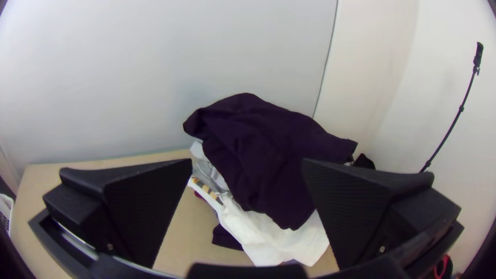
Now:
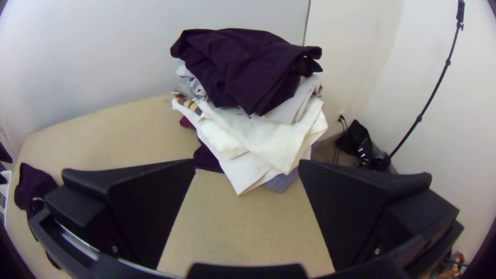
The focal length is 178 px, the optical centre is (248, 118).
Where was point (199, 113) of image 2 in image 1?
[221, 204]
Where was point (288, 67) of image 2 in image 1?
hidden
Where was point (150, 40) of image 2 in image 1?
[155, 92]
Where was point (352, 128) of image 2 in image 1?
[358, 161]
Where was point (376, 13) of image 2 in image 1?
[390, 48]
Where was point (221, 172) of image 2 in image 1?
[241, 250]
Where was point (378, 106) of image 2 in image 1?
[386, 139]
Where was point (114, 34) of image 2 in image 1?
[115, 83]
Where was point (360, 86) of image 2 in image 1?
[370, 121]
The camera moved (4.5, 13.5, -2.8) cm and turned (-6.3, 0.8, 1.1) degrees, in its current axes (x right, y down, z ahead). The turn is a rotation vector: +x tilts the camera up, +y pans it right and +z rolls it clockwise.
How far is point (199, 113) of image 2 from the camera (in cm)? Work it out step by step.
In image 1: (221, 204)
Lens distortion: too large to triangulate
Depth by eye ≈ 34.8 cm
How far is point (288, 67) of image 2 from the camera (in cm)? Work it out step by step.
In image 1: hidden, so can't triangulate
Depth by eye ≈ 24.6 cm
